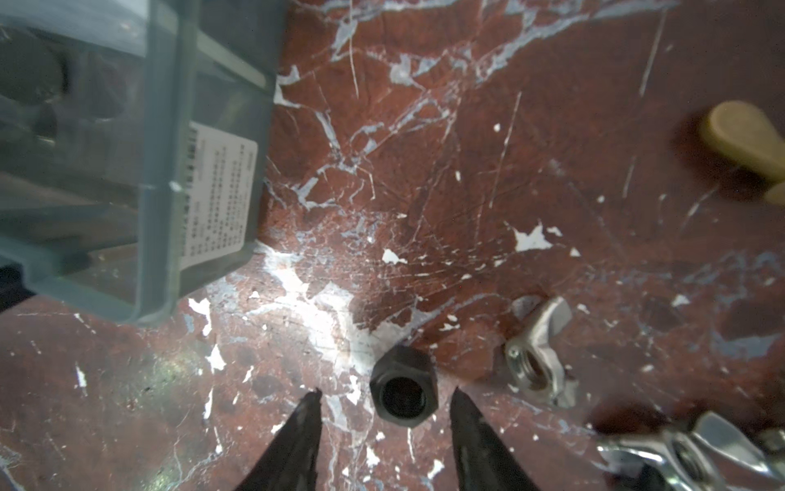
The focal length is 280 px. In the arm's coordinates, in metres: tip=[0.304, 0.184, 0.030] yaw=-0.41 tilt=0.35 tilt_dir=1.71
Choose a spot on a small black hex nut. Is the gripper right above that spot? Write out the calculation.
Small black hex nut: at (403, 389)
Spot straight below the gripper: (382, 391)
Error right in the picture ≈ 0.007 m
Error up in the picture ≈ -0.004 m
Picture right, in the arm's axes = (cos(yaw), sin(yaw)) = (cos(-0.41), sin(-0.41)) = (0.917, -0.399)
Picture up, in the arm's axes = (-sin(yaw), cos(yaw)) = (0.399, 0.917)
Move = error right × picture right + error up × picture up = 0.007 × (0.917, -0.399) + (-0.004) × (0.399, 0.917) = (0.005, -0.006) m
Target = tip + move = (0.304, 0.184) + (0.005, -0.006) = (0.309, 0.178) m
Distance to move = √(0.005² + (-0.006)²) = 0.008 m
Lined up (within 0.02 m)? 0.008 < 0.02, so yes
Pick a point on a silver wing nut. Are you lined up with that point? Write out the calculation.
Silver wing nut: at (540, 352)
Spot straight below the gripper: (382, 391)
Error right in the picture ≈ 0.051 m
Error up in the picture ≈ 0.020 m
Picture right, in the arm's axes = (cos(yaw), sin(yaw)) = (cos(-0.41), sin(-0.41)) = (0.917, -0.399)
Picture up, in the arm's axes = (-sin(yaw), cos(yaw)) = (0.399, 0.917)
Move = error right × picture right + error up × picture up = 0.051 × (0.917, -0.399) + 0.020 × (0.399, 0.917) = (0.055, -0.002) m
Target = tip + move = (0.304, 0.184) + (0.055, -0.002) = (0.359, 0.182) m
Distance to move = √(0.055² + (-0.002)²) = 0.055 m
Lined up (within 0.02 m)? 0.055 ≥ 0.02, so no
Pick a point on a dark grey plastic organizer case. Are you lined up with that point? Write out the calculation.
Dark grey plastic organizer case: at (162, 213)
Spot straight below the gripper: (382, 391)
Error right in the picture ≈ -0.045 m
Error up in the picture ≈ 0.062 m
Picture right, in the arm's axes = (cos(yaw), sin(yaw)) = (cos(-0.41), sin(-0.41)) = (0.917, -0.399)
Picture up, in the arm's axes = (-sin(yaw), cos(yaw)) = (0.399, 0.917)
Move = error right × picture right + error up × picture up = -0.045 × (0.917, -0.399) + 0.062 × (0.399, 0.917) = (-0.017, 0.075) m
Target = tip + move = (0.304, 0.184) + (-0.017, 0.075) = (0.287, 0.259) m
Distance to move = √((-0.017)² + 0.075²) = 0.077 m
Lined up (within 0.02 m)? 0.077 ≥ 0.02, so no
